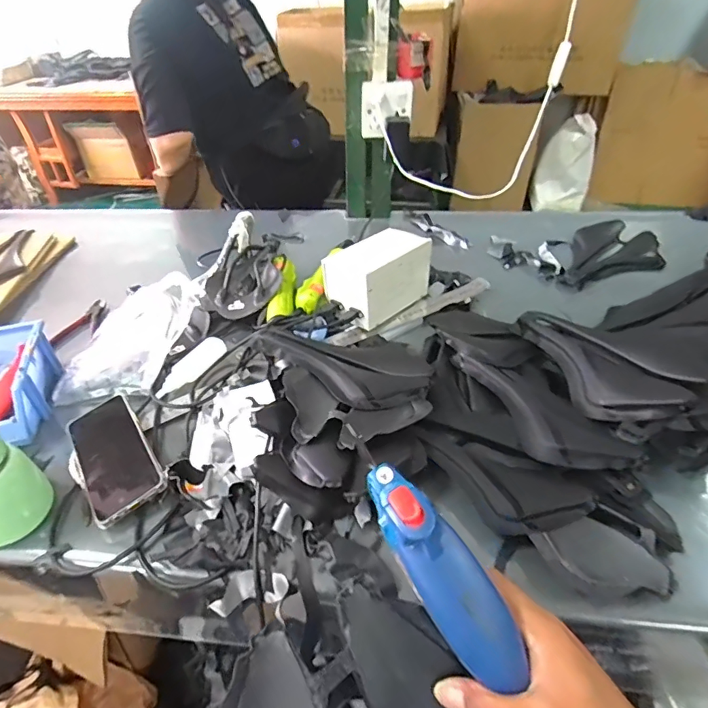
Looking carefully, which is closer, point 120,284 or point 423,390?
point 423,390

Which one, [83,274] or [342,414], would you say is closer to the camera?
[342,414]

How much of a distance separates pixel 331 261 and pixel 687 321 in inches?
18.94

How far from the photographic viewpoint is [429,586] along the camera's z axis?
0.907ft

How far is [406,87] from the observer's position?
80.6cm

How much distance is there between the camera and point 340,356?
606mm

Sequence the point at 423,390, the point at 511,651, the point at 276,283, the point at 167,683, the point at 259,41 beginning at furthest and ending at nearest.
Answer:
the point at 259,41
the point at 167,683
the point at 276,283
the point at 423,390
the point at 511,651

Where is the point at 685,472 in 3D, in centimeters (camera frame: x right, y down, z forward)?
(35.0, 12.4, 53.3)

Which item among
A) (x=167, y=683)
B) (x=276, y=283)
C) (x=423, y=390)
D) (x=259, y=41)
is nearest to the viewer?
(x=423, y=390)

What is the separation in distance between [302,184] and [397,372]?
809 mm

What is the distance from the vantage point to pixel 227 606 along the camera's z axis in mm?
432

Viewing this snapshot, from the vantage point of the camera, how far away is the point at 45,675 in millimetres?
789

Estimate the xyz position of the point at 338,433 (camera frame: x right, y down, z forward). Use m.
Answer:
(-0.018, 0.083, 0.497)

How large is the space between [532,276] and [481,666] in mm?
705

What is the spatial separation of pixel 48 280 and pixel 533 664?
986 mm

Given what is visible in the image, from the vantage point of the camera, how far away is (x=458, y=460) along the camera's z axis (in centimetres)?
51.8

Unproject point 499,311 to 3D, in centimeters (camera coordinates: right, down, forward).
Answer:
(26.5, -8.1, 88.6)

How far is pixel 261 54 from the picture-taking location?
113.9 cm

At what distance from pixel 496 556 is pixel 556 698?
0.219m

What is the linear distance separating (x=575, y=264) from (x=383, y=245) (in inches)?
15.60

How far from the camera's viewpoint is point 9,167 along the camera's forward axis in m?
1.839

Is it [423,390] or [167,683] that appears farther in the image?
[167,683]

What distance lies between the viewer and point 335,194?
121.4 centimetres
